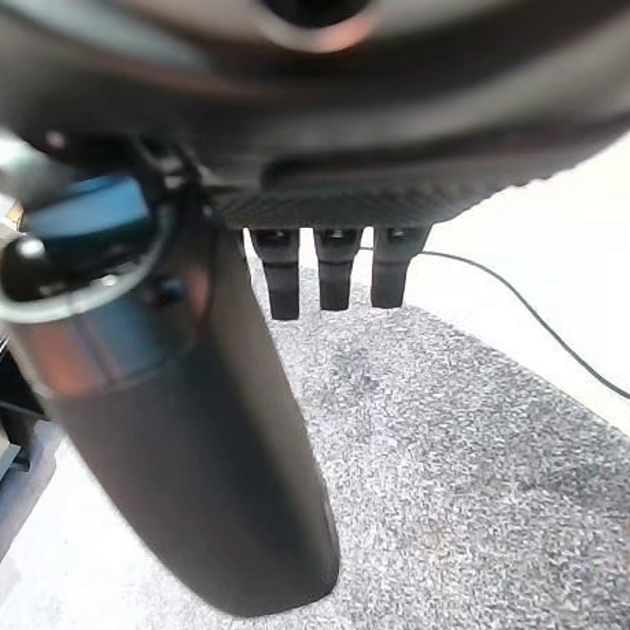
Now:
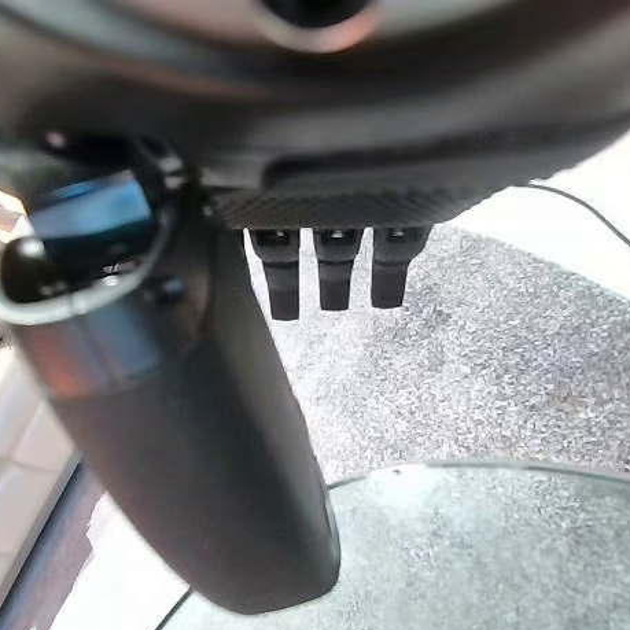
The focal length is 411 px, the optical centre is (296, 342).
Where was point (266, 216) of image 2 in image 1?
on the gripper
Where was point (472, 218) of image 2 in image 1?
hidden
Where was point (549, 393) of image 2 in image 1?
[473, 474]
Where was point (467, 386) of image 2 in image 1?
[394, 461]
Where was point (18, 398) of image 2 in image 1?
out of view
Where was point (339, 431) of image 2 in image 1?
hidden
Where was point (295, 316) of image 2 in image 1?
on the gripper
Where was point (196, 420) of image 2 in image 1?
on the gripper
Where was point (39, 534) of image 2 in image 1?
out of view
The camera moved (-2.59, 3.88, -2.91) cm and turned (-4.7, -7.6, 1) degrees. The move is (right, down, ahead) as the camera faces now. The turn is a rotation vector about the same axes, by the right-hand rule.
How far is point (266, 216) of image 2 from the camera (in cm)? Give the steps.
In image 1: it moves with the camera, so can't triangulate
Depth ≈ 6.4 cm
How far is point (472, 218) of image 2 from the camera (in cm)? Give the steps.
In image 1: hidden, so can't triangulate
Depth ≈ 52.3 cm
